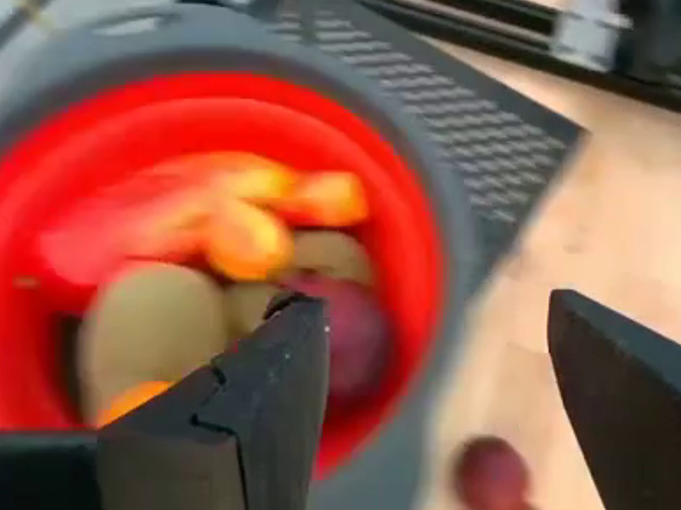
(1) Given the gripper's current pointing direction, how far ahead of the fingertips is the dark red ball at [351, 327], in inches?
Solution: About 2.4in.
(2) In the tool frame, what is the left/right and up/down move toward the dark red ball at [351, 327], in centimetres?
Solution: Left 2.0cm / down 4.1cm.
